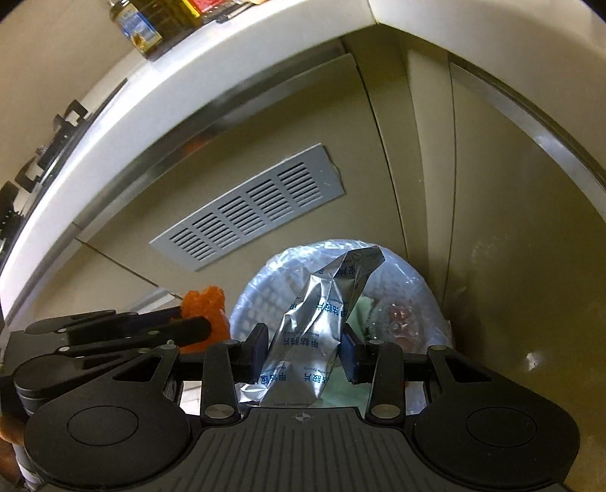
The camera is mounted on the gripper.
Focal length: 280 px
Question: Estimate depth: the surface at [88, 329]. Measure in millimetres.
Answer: Estimated at 164 mm.

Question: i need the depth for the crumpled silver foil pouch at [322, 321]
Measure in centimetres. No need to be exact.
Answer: 13 cm or so.

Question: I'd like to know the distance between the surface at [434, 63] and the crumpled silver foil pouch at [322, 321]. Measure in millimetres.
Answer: Just about 200 mm.

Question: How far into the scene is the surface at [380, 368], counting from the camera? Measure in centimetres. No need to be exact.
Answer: It's 8 cm away.

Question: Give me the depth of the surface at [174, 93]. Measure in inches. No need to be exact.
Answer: The camera is 7 in from the surface at [174, 93].

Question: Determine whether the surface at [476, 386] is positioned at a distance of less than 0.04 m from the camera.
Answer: No.

